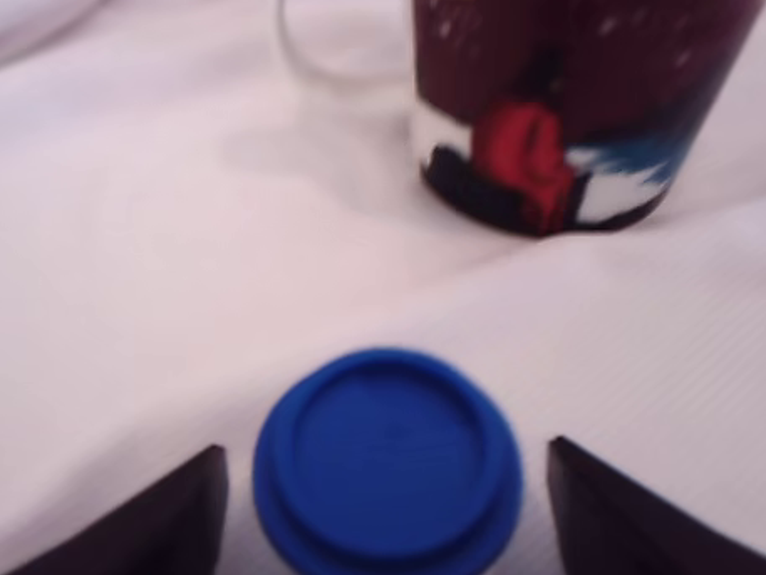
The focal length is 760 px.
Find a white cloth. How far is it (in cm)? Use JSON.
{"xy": [62, 307], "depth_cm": 16.7}
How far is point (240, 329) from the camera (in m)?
0.163
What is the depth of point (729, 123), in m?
0.210
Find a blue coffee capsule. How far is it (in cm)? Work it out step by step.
Pixel: (386, 478)
Opposite edges: (290, 566), (483, 394)
Size in pixels = sqrt((483 - 290)^2 + (566 - 394)^2) = 259 px
Actual size: about 3.5 cm
Depth = focal length * actual size / size in pixels = 760 * 3.5 / 259 = 10.3 cm
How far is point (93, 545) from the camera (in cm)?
9.5
